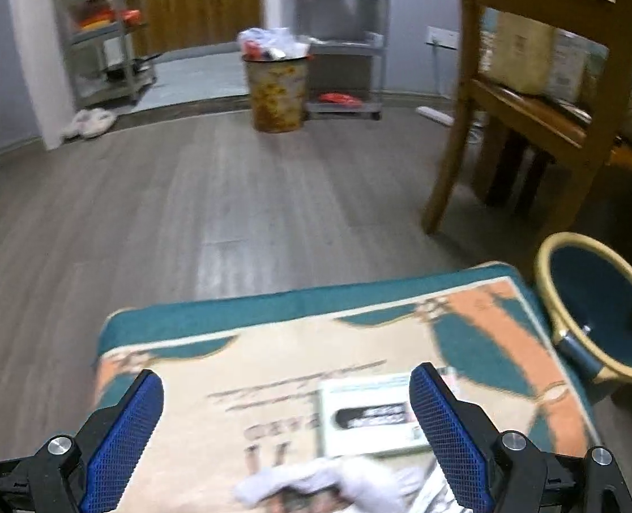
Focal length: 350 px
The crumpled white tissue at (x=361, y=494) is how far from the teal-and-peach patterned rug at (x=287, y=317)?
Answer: about 0.190 m
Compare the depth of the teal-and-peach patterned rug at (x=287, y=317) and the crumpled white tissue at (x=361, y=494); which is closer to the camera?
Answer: the crumpled white tissue
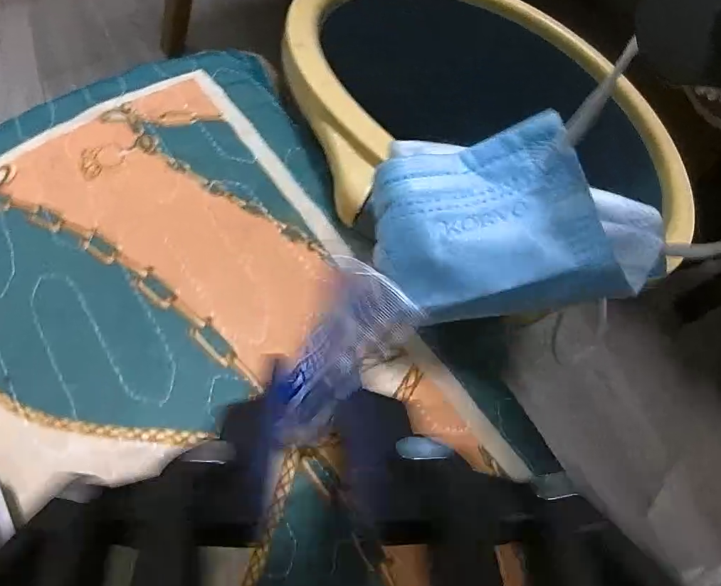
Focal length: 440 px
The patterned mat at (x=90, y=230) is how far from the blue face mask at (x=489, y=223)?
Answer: about 0.135 m
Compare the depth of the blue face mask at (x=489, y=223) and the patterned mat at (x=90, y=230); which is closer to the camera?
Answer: the blue face mask
